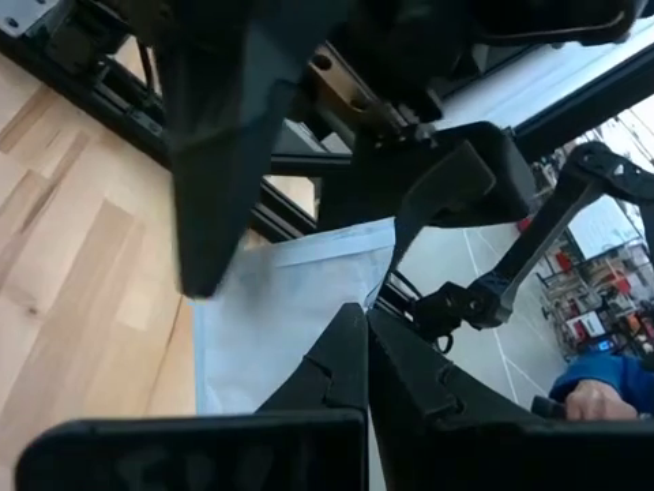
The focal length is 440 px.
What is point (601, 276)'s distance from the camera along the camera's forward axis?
4.464 metres

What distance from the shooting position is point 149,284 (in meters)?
0.374

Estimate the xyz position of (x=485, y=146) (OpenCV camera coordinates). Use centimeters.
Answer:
(5.5, -3.4, 15.4)

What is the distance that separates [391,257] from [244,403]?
0.186ft

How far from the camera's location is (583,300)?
456.0 centimetres

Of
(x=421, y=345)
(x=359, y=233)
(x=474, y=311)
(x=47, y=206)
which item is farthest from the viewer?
(x=474, y=311)

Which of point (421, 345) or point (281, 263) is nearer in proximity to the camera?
point (421, 345)

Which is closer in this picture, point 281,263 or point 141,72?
point 281,263

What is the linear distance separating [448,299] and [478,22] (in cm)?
61.7

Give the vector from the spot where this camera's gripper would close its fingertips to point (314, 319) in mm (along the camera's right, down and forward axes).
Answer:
(-14, 0, 9)

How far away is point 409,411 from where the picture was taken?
0.068 meters

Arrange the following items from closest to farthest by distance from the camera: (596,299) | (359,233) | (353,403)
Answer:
(353,403)
(359,233)
(596,299)

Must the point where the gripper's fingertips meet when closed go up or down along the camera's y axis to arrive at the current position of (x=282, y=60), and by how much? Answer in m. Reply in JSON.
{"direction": "up", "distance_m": 0.062}

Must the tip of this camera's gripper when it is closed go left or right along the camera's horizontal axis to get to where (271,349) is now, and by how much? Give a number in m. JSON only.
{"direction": "left", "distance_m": 0.026}

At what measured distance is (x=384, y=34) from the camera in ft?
0.444

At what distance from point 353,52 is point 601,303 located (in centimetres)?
517.9

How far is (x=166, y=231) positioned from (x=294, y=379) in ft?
1.242

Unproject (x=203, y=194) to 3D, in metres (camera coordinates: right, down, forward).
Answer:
(-0.028, -0.012, 0.101)

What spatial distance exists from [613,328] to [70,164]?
515.0 cm

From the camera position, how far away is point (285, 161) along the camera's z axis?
0.456m

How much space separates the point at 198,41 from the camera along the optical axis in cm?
10.6

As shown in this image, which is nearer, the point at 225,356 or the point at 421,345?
the point at 421,345

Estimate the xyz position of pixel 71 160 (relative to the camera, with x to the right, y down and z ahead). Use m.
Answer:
(-0.215, -0.072, 0.371)

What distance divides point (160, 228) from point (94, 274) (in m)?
0.084

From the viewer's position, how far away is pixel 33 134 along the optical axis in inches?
13.89

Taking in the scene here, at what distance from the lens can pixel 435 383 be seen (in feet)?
0.222

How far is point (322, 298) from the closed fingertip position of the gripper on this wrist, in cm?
1.7
